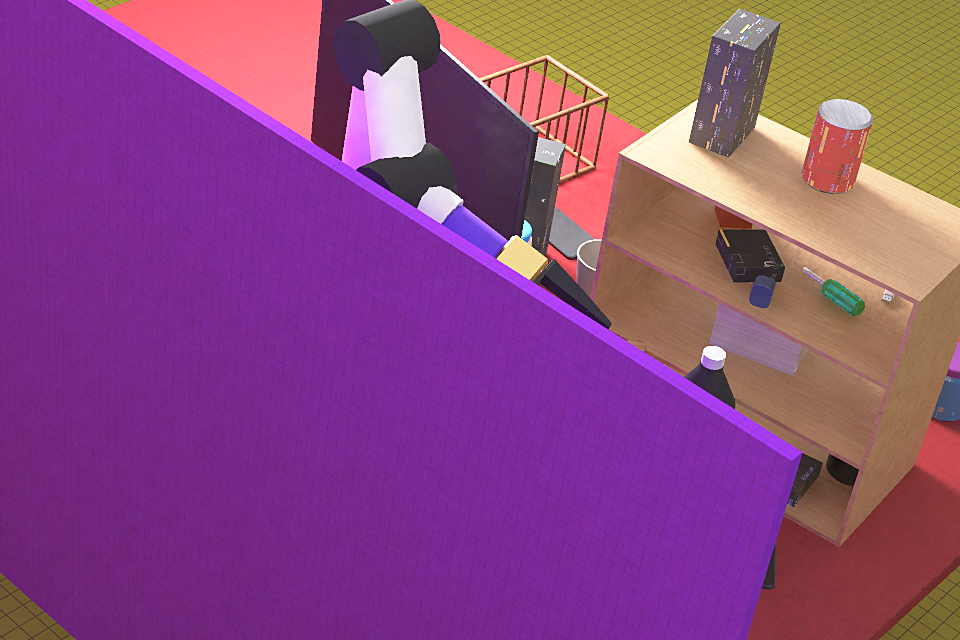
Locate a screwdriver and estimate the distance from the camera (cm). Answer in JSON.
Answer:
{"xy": [838, 294], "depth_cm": 262.0}

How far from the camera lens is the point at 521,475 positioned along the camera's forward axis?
222.4 centimetres

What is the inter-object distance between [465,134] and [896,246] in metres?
0.616

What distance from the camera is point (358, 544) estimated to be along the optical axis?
2510 mm

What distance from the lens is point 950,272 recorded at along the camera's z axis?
2.476 meters

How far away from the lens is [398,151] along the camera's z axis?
238.8cm

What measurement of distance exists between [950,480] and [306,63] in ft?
4.721

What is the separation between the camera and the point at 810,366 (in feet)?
9.032

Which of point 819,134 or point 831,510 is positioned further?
point 831,510

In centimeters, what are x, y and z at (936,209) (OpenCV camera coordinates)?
(62.0, -15.0, 259.4)

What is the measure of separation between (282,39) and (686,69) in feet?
5.476

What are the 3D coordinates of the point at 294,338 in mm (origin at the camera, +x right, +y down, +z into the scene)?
(-236, 24, 2426)

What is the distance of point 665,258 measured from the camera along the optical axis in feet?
8.768

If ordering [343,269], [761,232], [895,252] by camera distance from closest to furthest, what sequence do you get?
1. [343,269]
2. [895,252]
3. [761,232]

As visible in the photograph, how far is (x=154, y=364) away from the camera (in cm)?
268.1

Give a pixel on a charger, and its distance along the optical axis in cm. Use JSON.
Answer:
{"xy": [762, 291], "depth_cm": 259.0}

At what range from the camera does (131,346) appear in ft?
8.873

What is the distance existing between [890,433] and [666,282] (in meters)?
0.437

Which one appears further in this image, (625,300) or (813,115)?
(813,115)
